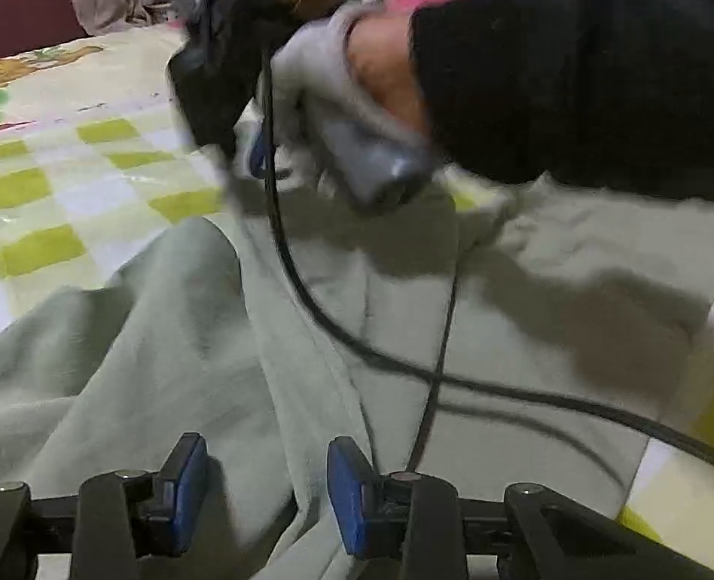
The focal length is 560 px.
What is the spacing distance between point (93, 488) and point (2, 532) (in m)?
0.022

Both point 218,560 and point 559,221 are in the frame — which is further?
point 559,221

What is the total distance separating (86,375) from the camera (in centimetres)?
18.5

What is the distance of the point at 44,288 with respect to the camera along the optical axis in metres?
0.261

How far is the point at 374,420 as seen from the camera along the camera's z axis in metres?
0.184

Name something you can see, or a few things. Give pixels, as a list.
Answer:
- black cable (489, 389)

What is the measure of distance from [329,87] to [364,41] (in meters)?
0.022

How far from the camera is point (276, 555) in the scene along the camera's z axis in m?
0.138

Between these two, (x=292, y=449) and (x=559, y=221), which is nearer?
(x=292, y=449)

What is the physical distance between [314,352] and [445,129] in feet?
0.293

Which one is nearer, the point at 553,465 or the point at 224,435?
the point at 224,435

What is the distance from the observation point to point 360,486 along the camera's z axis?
0.109 metres

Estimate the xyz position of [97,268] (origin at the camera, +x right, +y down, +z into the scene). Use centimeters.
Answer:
(-13.9, -1.3, 28.2)

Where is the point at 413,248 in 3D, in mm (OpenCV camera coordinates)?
(27, -20, 271)

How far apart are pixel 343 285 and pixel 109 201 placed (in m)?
0.202

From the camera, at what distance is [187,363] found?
0.589ft

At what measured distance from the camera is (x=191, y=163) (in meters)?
0.412

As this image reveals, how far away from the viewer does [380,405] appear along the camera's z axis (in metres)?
0.190
